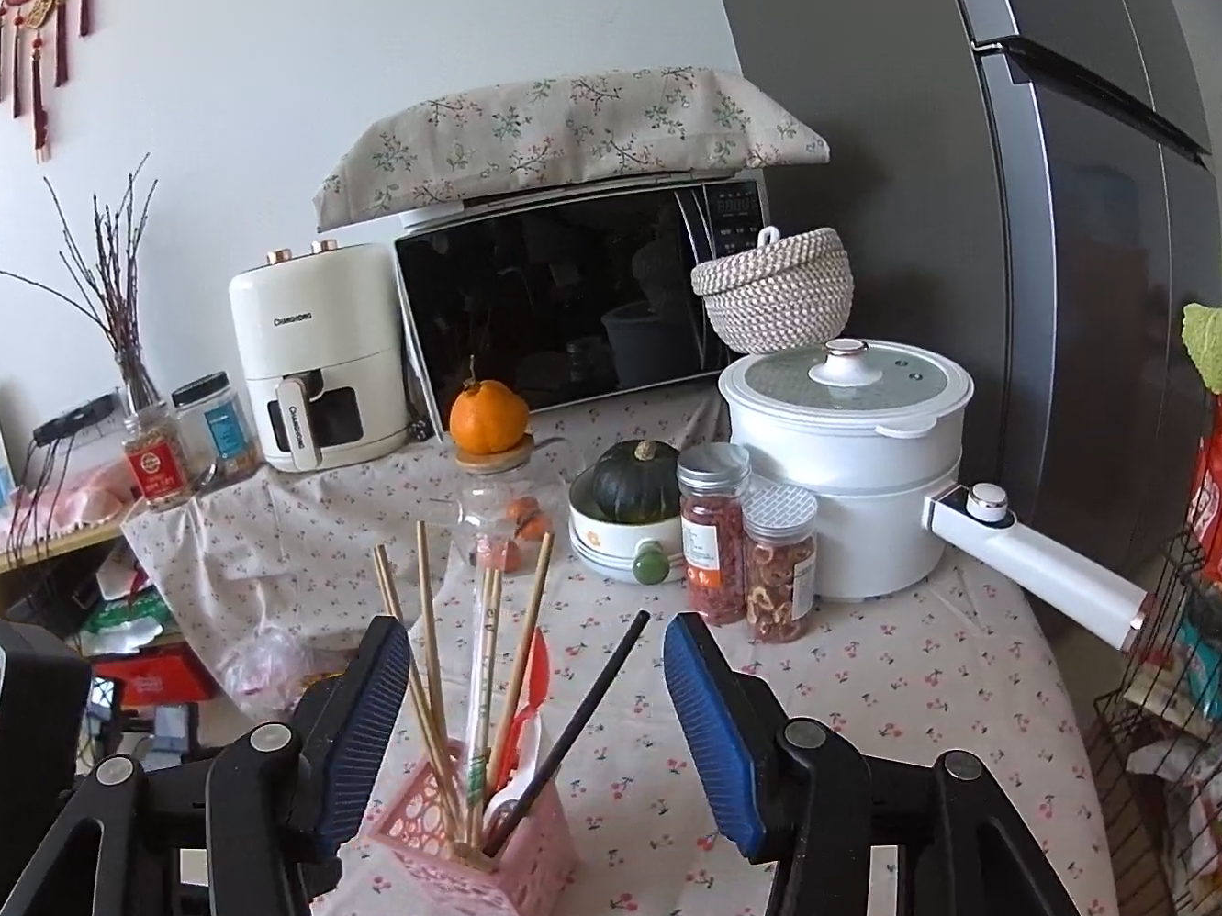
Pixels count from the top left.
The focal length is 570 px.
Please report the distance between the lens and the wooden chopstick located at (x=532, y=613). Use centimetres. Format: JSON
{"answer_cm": 23.8}

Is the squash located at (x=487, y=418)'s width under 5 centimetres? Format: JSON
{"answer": false}

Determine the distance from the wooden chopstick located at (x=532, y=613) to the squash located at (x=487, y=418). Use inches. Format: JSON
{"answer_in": 12.9}

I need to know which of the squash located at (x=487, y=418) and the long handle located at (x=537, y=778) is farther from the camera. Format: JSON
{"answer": "squash"}

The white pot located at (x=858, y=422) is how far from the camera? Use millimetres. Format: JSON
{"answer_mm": 350}

